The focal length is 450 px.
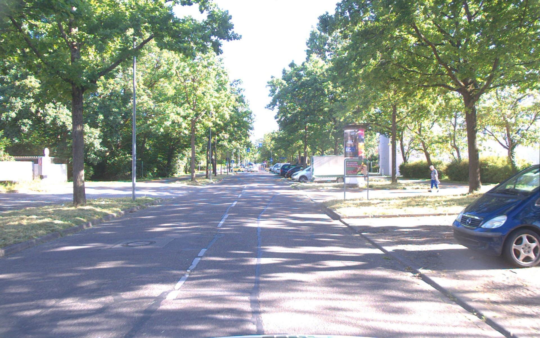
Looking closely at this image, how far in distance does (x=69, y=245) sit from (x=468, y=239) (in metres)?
7.96

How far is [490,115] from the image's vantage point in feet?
96.0

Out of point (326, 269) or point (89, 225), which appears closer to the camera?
point (326, 269)

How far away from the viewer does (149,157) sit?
55.3m

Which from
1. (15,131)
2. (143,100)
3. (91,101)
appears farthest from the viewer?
(143,100)

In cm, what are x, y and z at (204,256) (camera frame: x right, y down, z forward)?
(-124, 151, 801)

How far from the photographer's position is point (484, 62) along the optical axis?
1664cm

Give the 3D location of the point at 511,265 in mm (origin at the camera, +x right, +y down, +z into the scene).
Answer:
(3733, 1484, 7141)

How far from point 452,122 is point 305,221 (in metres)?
29.8

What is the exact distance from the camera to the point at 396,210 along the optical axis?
47.1ft

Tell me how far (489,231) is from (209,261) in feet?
14.9

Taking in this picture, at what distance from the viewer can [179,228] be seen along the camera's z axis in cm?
1170

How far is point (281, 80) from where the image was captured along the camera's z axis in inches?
1846

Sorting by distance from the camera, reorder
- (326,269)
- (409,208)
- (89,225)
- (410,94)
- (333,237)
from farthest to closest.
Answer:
(410,94), (409,208), (89,225), (333,237), (326,269)

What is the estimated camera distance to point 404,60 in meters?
22.3

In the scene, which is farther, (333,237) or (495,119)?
(495,119)

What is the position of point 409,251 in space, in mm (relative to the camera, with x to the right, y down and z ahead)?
(2533, 1524, 8550)

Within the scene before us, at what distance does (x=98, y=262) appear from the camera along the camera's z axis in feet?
25.8

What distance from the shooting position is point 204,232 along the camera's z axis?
35.7 feet

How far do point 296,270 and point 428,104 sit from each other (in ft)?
79.2

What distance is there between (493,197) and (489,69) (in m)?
11.5

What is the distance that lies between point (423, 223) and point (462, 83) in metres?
9.67

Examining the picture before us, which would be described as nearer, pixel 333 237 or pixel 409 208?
pixel 333 237
